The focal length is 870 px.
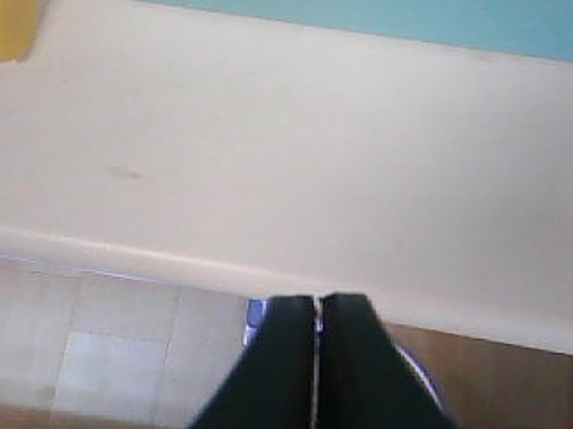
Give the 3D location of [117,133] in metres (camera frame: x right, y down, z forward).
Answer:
(-0.069, -0.033, 0.361)

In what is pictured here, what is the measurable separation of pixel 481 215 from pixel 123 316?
803mm

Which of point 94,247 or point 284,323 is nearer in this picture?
point 284,323

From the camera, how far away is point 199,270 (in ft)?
1.14

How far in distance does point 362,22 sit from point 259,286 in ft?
0.39

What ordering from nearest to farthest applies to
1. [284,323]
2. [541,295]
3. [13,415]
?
[284,323] → [541,295] → [13,415]

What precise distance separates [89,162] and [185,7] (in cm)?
7.9

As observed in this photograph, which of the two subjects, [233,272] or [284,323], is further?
[233,272]

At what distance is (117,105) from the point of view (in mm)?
364

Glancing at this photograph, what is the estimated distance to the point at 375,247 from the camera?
13.73 inches

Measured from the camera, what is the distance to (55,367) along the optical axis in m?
1.08

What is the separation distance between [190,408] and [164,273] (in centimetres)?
74.7

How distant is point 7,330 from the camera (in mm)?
1088

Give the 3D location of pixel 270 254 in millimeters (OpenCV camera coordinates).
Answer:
(-6, 16, 348)

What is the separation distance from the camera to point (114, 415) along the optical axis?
1.06m

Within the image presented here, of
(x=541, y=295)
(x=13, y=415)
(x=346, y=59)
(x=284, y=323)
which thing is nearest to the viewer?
(x=284, y=323)

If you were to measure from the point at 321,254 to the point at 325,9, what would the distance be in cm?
10.0

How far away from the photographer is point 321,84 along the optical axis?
36.7 centimetres

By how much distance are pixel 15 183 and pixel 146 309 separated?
0.76 m

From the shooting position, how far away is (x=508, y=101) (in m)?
0.36

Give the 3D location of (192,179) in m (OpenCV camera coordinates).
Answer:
(-0.038, -0.014, 0.356)

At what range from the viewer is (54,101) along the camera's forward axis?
0.36 metres
